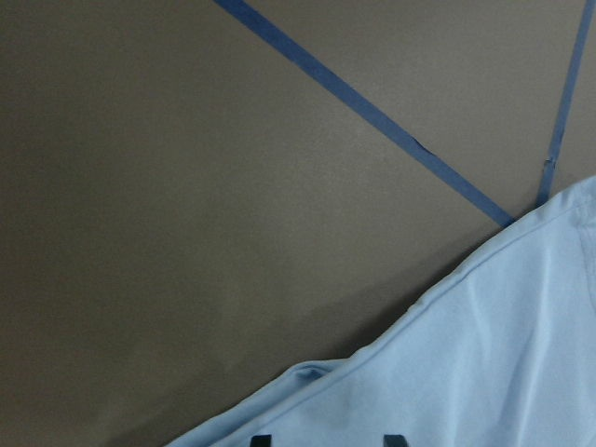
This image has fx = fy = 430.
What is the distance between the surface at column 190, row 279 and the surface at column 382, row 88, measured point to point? around 5 inches
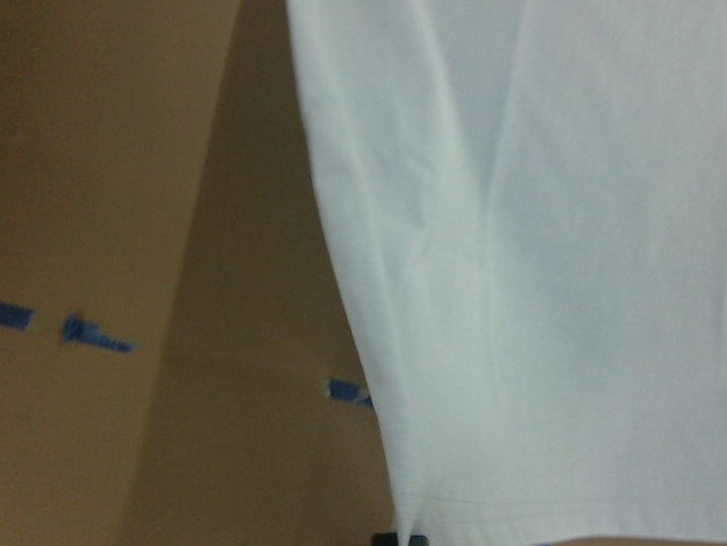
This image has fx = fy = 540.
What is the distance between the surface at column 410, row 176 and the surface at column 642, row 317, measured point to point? around 6 inches
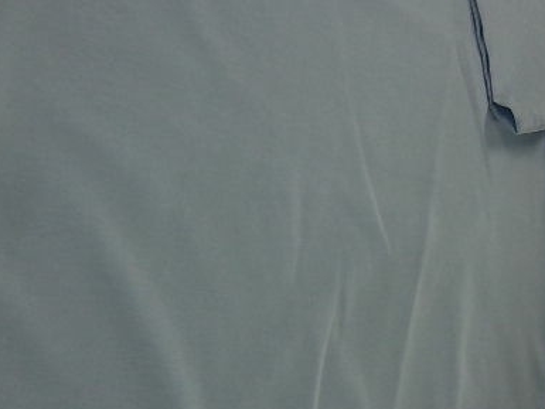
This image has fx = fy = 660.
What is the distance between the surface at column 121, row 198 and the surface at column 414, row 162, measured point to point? around 7 inches
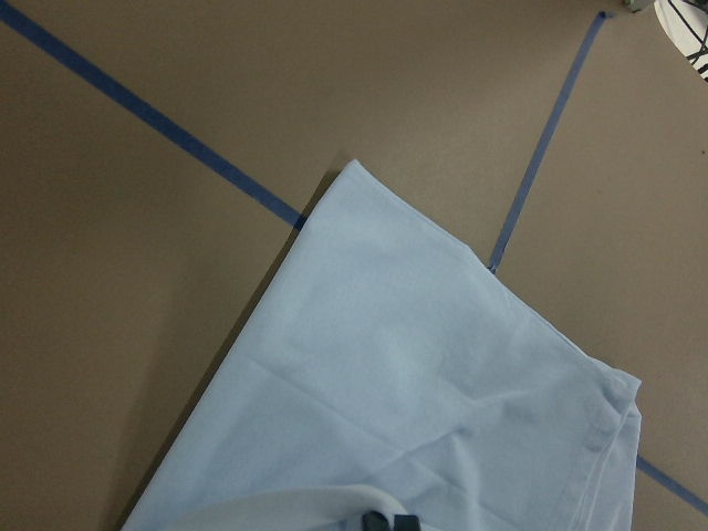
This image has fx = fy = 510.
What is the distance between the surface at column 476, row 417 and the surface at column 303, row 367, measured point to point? around 5 inches
